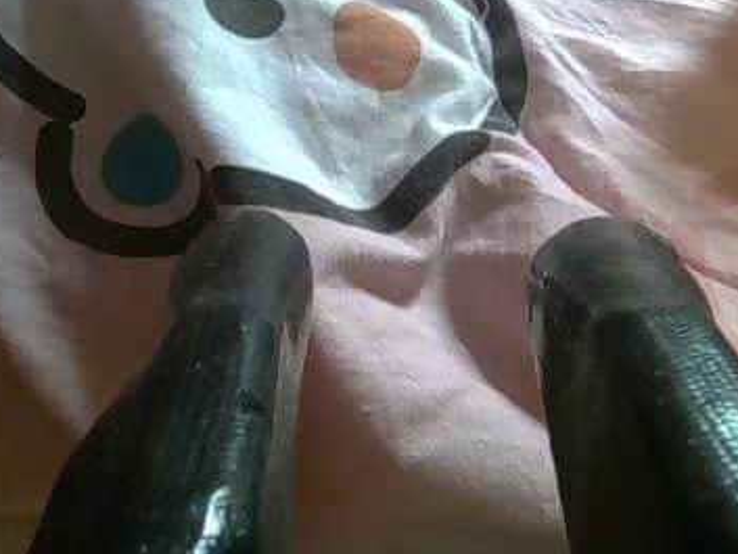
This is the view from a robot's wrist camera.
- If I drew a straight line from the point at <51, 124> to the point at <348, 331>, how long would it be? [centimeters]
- The distance of the point at <51, 124> from the point at <348, 331> is about 10.4cm.
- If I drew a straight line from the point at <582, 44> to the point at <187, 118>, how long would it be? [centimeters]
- The distance of the point at <582, 44> from the point at <187, 118> is about 12.6cm.
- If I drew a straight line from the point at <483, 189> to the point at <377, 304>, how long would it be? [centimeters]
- The distance of the point at <483, 189> from the point at <377, 304> is about 4.4cm.
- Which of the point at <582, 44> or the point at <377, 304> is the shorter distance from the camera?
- Of the point at <377, 304> and the point at <582, 44>, the one nearer the lens is the point at <377, 304>.
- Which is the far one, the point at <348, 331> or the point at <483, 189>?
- For the point at <348, 331> versus the point at <483, 189>, the deeper object is the point at <483, 189>.
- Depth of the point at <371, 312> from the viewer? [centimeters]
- The camera's distance to the point at <371, 312> comes out to 18.8cm.
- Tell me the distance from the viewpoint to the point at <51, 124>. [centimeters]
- The z-distance from the camera to the point at <51, 124> is 22.1cm.
